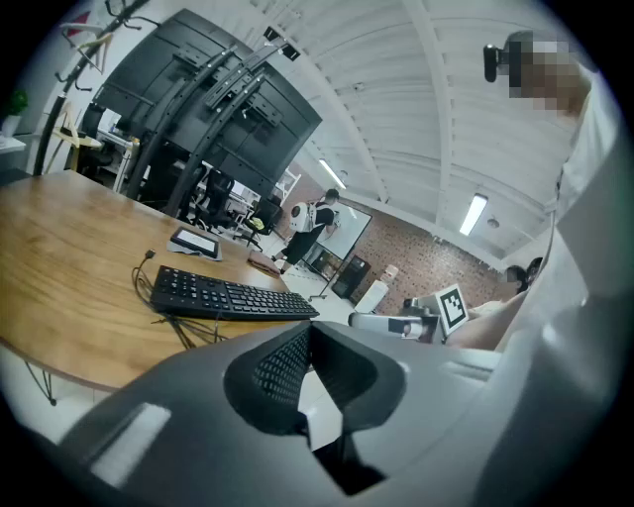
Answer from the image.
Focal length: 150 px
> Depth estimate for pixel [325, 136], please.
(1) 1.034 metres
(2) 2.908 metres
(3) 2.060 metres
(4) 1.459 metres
2
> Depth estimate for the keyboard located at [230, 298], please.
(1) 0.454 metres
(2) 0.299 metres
2
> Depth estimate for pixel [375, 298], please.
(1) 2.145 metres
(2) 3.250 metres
2
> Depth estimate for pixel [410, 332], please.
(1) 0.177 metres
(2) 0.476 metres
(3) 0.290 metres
1
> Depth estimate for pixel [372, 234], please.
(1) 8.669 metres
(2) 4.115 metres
2
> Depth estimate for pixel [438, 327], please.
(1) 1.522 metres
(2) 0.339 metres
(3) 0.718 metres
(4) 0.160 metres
4
